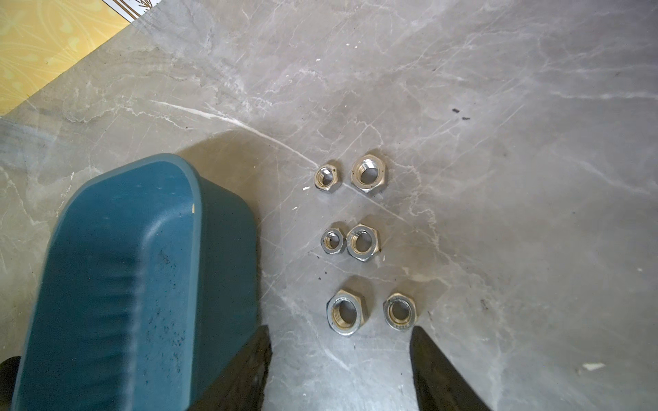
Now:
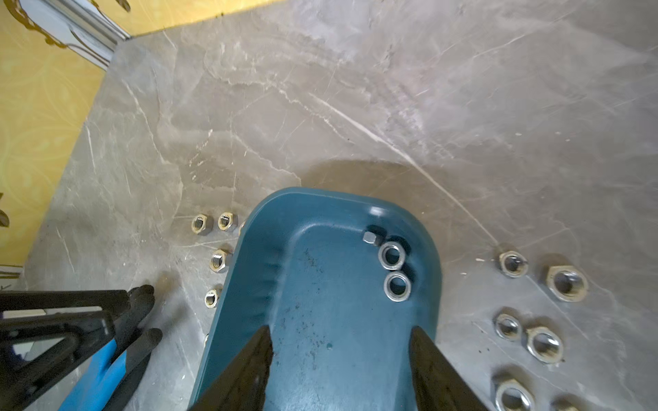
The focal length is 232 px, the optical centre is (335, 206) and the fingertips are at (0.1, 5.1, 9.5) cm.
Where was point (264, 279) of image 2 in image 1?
[106, 295]
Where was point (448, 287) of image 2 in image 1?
[284, 227]
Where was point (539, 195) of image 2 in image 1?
[343, 105]
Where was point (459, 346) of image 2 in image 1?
[301, 282]
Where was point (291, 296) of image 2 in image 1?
[152, 304]
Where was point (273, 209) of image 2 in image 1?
[87, 215]
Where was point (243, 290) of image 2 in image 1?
[66, 312]
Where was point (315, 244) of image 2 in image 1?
[167, 241]
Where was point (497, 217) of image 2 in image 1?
[313, 141]
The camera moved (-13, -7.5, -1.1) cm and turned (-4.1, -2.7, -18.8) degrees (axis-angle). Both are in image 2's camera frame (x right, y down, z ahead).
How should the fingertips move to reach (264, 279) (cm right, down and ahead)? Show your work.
Match in image 1: (106, 295)
Lens distortion: small
Corrected for the turn = (106, 295) rotated by (4.1, 2.7, 18.8) degrees = (117, 202)
Shift in x = 117 - 264 = -147 px
Pixels from centre = 117 - 335 = -218 px
Depth = (focal length · move right - pixels from centre · move ahead) / shift = (232 · (-13) - (-218) · (-1.1)) / (-147) = (-3016 - 239.8) / (-147) = -3255.8 / (-147) = 22.1 cm
Right of the camera ≈ -6.9 cm
Down from the camera ≈ 6.6 cm
Offset = (right, down, depth) - fingertips = (-6.9, 6.6, 22.1) - (0.1, 5.1, 9.5) = (-7.0, 1.5, 12.6) cm
Between the fingers? no
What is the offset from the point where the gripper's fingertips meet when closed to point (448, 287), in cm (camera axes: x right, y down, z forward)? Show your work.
Match in image 1: (284, 227)
Lens distortion: small
Corrected for the turn = (284, 227) rotated by (4.1, 2.7, 18.8) degrees = (294, 195)
Shift in x = 294 - 448 = -154 px
Pixels from centre = 294 - 335 = -41 px
Depth = (focal length · move right - pixels from centre · move ahead) / shift = (232 · (-13) - (-41) · (-1.1)) / (-154) = (-3016 - 45.1) / (-154) = -3061.1 / (-154) = 19.9 cm
Right of the camera ≈ 9.6 cm
Down from the camera ≈ 6.5 cm
Offset = (right, down, depth) - fingertips = (9.6, 6.5, 19.9) - (0.1, 5.1, 9.5) = (9.5, 1.4, 10.4) cm
Between the fingers? no
